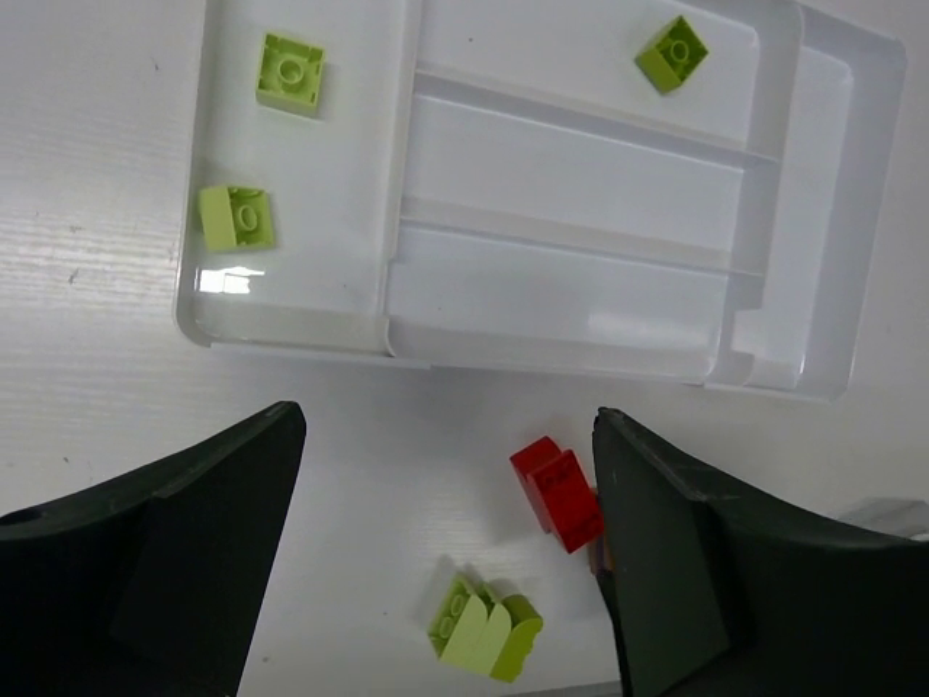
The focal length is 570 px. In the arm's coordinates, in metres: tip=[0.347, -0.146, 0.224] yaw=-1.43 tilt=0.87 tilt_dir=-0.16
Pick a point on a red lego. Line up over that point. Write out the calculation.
Red lego: pixel (566, 507)
Where the gripper would land: (343, 359)
Offset right in the image ≈ 0.138 m
Offset up in the image ≈ -0.095 m
Image right, in the arm's axes = (cos(yaw), sin(yaw)) = (cos(-1.43), sin(-1.43)) = (0.140, -0.990)
Image up, in the arm's axes = (-sin(yaw), cos(yaw)) = (0.990, 0.140)
Move = offset right · image right + offset up · image up = 0.138 · (0.140, -0.990) + (-0.095) · (0.990, 0.140) = (-0.075, -0.150) m
Goal = tip + move = (0.347, -0.146) + (-0.075, -0.150) = (0.272, -0.296) m
Length of the move = √((-0.075)² + (-0.150)²) = 0.168 m
Lined up before the move (within 0.02 m)? 0.168 ≥ 0.02, so no
